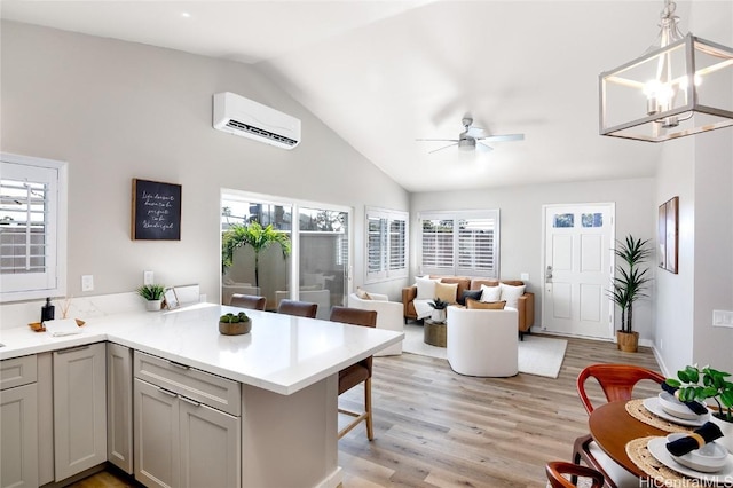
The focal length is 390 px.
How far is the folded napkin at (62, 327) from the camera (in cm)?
239.3
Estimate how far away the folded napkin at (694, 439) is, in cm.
131.6
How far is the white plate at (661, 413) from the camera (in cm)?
164.3
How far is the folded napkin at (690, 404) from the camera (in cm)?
164.1
